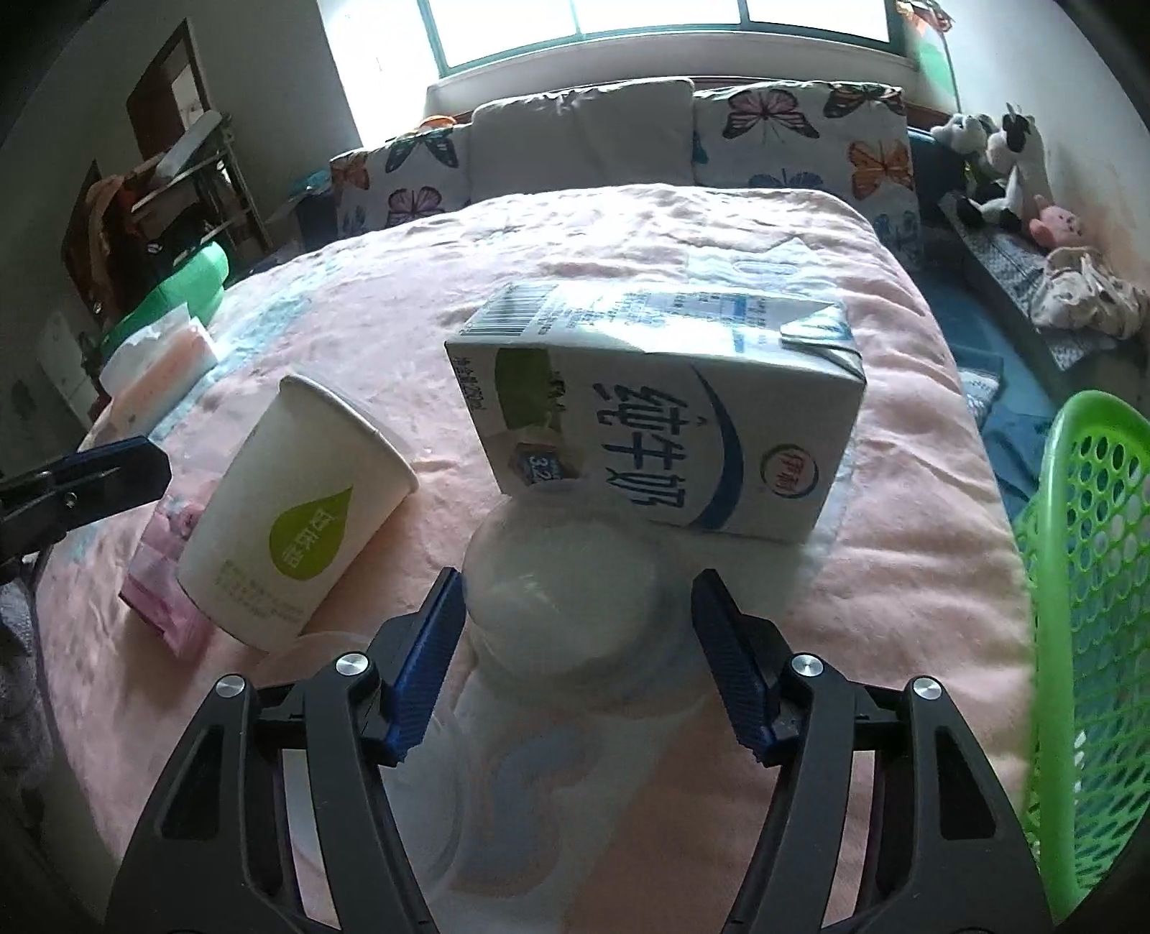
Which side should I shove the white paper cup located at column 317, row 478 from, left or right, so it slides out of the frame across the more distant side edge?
left
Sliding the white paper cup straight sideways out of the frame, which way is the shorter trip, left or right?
left
